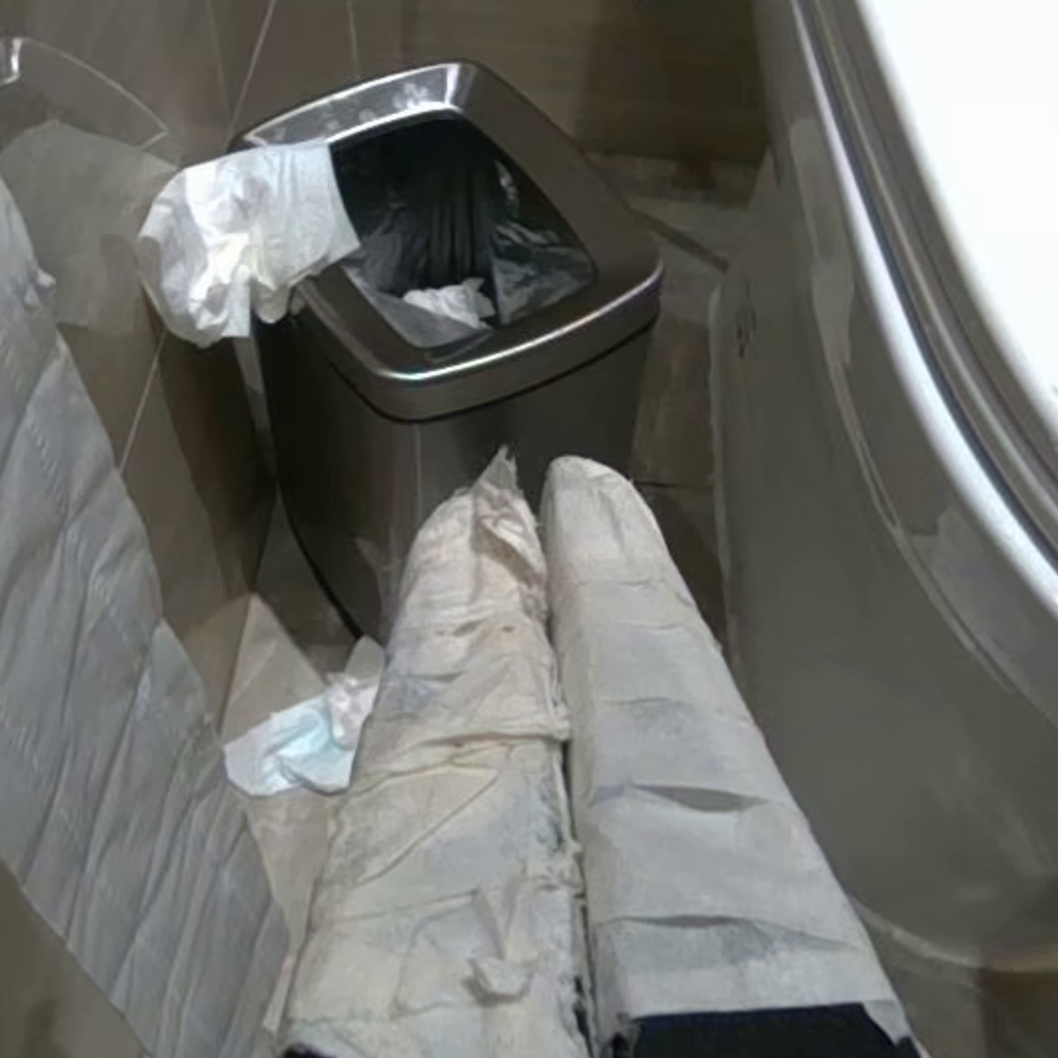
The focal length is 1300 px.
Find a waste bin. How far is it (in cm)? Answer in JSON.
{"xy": [412, 392], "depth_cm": 65.5}
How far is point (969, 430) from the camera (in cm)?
43.7
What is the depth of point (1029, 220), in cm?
43.7
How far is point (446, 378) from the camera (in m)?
0.65
